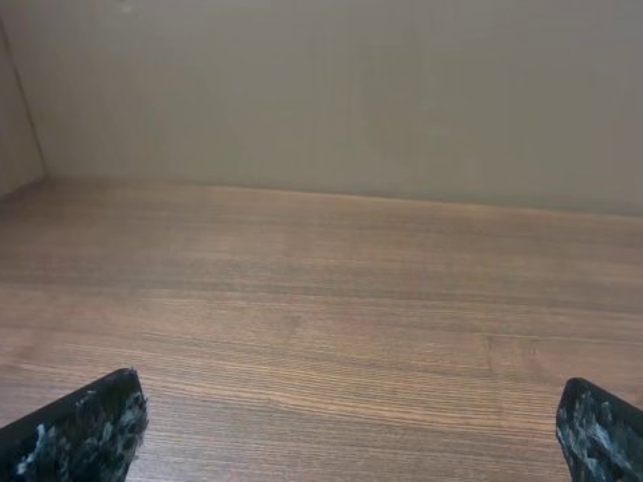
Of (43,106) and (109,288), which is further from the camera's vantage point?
(43,106)

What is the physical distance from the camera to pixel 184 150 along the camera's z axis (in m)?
0.66

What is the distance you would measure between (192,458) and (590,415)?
25.6cm

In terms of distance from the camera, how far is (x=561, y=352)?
0.34 meters

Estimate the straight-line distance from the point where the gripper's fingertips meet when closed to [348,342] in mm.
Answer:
272

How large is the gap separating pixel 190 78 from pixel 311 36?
176mm

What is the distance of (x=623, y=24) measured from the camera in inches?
18.80

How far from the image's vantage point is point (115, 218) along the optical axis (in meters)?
0.57

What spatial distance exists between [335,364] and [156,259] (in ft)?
0.82

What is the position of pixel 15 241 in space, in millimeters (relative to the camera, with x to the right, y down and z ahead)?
(-347, 1, 520)

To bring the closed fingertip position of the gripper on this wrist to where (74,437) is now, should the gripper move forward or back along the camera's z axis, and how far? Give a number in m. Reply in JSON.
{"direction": "back", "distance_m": 0.019}

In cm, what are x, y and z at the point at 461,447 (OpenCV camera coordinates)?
(9.1, 13.4, 27.3)

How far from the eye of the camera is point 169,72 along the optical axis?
23.83 inches

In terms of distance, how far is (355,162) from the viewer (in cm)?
61.9

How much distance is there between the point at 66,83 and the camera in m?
0.64

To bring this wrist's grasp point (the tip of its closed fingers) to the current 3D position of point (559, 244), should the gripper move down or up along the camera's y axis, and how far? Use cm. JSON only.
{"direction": "up", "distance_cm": 3.0}

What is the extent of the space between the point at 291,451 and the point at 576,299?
31.0cm

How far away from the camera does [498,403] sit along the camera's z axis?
0.30 metres

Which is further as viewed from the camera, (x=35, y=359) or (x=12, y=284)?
(x=12, y=284)

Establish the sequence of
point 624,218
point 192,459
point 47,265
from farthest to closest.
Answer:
point 624,218
point 47,265
point 192,459

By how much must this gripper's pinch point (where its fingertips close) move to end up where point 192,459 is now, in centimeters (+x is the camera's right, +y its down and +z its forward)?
(-8.6, 10.1, 17.9)

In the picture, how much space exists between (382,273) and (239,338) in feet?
0.53

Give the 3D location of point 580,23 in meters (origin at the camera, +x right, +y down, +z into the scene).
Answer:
(0.307, -0.258, 0.486)

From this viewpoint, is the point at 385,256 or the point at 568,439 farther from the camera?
the point at 385,256

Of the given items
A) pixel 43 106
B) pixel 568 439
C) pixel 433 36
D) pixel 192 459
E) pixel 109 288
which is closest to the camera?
pixel 568 439

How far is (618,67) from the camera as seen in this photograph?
500mm

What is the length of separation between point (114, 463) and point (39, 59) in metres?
0.70
